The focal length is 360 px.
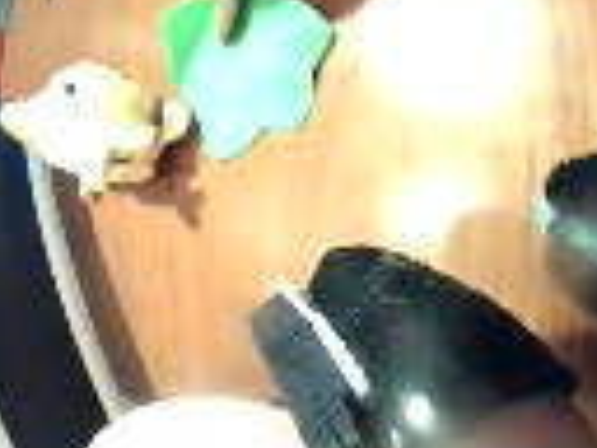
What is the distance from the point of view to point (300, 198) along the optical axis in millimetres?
135

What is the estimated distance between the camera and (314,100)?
0.420ft

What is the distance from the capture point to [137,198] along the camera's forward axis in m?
0.19

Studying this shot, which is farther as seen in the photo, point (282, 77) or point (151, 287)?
point (151, 287)

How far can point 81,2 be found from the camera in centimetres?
21.9

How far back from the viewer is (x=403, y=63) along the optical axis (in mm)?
109

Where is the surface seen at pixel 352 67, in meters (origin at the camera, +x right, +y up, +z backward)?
(0.018, 0.054, -0.118)

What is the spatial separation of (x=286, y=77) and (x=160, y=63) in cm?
8.2

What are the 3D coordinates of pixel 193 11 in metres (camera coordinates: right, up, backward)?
(-0.046, 0.092, -0.141)

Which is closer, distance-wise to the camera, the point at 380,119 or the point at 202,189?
the point at 380,119

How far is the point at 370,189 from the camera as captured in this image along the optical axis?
0.12m

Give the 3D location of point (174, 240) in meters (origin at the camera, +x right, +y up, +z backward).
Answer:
(-0.062, -0.008, -0.178)

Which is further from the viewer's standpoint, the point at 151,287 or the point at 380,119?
the point at 151,287

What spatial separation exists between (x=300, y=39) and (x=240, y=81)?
1.22 inches

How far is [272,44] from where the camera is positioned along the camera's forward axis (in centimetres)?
13.0

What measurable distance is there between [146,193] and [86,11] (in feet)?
0.51

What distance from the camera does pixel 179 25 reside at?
0.14m

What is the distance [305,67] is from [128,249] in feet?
0.48

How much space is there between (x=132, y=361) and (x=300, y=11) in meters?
0.23

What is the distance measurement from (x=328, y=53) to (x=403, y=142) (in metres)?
0.04

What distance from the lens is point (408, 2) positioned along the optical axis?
105 mm
